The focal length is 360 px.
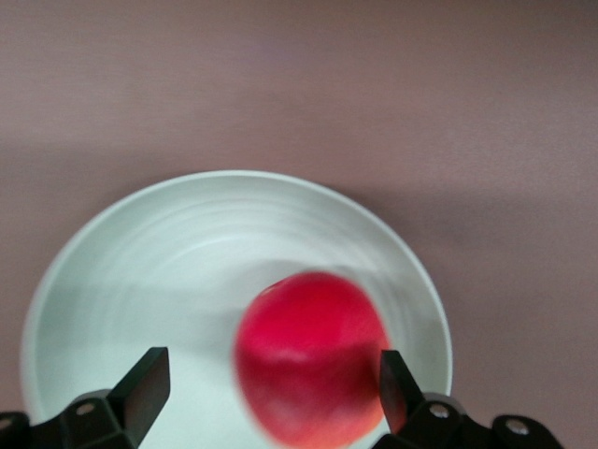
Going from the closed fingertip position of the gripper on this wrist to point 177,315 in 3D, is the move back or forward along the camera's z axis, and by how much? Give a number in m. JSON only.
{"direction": "forward", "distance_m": 0.047}

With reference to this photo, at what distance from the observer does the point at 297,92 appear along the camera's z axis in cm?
19.4

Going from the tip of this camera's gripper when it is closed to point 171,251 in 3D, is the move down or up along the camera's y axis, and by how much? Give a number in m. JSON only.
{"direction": "up", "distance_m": 0.046}

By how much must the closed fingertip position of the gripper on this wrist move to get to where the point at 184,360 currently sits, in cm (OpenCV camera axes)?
(-5.9, 2.1, 5.2)

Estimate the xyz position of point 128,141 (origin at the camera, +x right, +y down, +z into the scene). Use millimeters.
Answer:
(-94, -46, 196)

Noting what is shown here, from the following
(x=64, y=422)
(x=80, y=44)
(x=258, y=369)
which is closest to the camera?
(x=64, y=422)

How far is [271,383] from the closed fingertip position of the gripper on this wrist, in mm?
19

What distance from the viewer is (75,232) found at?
0.205 meters

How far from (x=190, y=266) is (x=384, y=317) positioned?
0.117 metres

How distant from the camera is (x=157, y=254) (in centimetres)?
20.2

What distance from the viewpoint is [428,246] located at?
0.692 ft

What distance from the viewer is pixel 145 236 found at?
198 millimetres

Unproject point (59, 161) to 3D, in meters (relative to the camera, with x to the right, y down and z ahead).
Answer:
(-0.133, -0.036, 0.197)

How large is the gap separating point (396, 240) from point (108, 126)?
166mm

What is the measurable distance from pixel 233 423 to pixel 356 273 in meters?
0.123

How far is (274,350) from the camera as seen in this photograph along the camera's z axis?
145 mm

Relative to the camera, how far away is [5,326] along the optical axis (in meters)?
0.214

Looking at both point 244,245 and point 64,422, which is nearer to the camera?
point 64,422

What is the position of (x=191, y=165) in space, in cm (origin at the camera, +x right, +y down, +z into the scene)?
(-6.1, -3.4, 19.9)

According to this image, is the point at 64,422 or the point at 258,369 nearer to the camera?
the point at 64,422

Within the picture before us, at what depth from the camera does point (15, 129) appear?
19.4cm

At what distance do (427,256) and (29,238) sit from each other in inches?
9.06

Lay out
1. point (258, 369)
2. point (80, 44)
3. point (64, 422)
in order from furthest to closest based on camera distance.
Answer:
point (80, 44) > point (258, 369) > point (64, 422)

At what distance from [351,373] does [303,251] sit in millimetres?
78

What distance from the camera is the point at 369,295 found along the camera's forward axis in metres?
0.210
